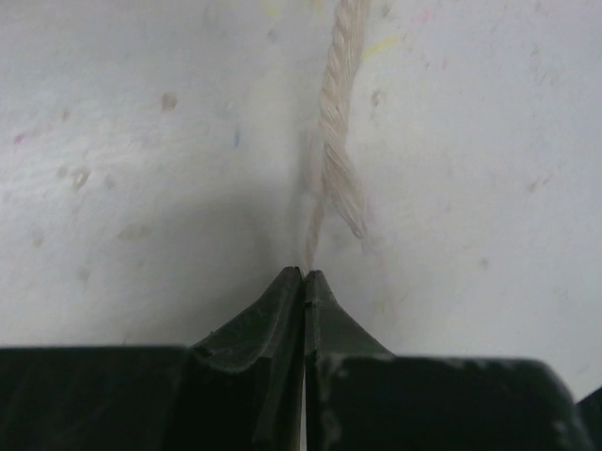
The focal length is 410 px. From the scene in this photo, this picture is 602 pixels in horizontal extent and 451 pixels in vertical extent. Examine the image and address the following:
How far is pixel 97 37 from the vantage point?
0.411 ft

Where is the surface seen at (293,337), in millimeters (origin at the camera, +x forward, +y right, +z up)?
(103, -2, -28)

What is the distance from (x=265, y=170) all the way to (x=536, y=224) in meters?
0.128

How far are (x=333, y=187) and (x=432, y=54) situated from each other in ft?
0.223

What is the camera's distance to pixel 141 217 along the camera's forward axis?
0.434 ft

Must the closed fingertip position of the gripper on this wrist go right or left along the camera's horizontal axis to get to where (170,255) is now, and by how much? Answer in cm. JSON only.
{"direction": "left", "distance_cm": 4.4}

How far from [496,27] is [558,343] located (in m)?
0.150

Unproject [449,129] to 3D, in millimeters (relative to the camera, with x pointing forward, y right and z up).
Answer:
(165, 61, 40)

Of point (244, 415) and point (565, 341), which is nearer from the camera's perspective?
point (244, 415)

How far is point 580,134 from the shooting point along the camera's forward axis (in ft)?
0.613

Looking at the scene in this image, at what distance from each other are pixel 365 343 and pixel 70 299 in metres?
0.097

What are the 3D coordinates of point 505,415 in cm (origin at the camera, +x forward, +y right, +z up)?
(2.9, 1.5, -1.4)

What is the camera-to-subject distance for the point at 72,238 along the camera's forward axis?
4.98 inches

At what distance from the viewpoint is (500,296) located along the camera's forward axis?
7.04 inches

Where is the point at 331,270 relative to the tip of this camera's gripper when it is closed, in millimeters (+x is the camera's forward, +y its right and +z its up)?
(4, 11, 2)

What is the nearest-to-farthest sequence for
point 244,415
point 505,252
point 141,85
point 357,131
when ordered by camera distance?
point 244,415, point 141,85, point 357,131, point 505,252

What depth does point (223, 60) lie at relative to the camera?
136mm

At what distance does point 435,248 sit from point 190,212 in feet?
0.321

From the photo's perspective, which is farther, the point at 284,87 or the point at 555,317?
the point at 555,317

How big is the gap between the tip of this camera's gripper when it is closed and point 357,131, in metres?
0.058

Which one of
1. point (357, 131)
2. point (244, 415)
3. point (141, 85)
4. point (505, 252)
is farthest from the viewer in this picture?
point (505, 252)

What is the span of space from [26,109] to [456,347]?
0.587 ft

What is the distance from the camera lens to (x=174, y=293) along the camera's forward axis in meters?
0.137

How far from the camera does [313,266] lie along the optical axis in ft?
0.495

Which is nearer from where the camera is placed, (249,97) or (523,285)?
(249,97)

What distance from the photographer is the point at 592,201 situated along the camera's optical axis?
0.192m

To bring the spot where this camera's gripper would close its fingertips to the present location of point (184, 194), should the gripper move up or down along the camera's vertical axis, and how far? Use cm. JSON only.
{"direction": "up", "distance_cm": 2.9}
